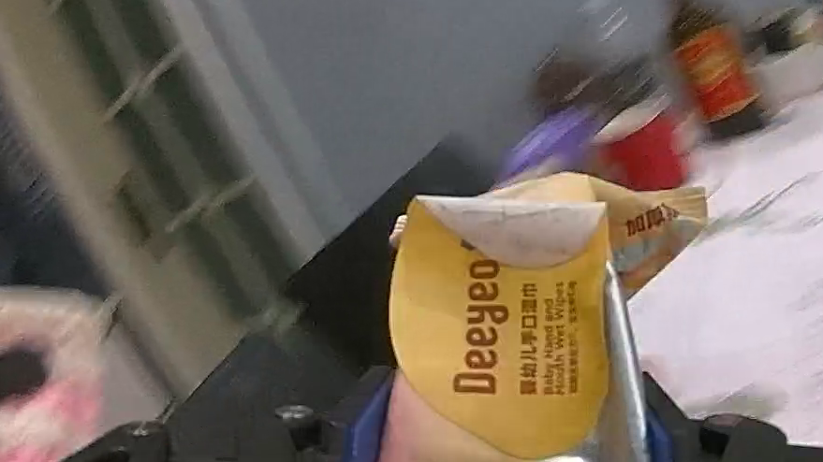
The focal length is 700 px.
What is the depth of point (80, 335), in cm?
23.1
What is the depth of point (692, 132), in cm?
96.3
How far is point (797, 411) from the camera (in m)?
0.407
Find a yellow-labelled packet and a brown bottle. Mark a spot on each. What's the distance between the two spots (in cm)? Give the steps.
Yellow-labelled packet: at (499, 346), depth ≈ 12.5 cm
Brown bottle: at (701, 37), depth ≈ 82.5 cm
Difference across the image ≈ 34.0 cm
Depth difference = 82.5 − 12.5 = 70.0 cm
Total distance = √(difference across the image² + depth difference²) = √(34.0² + 70.0²) = 77.8 cm
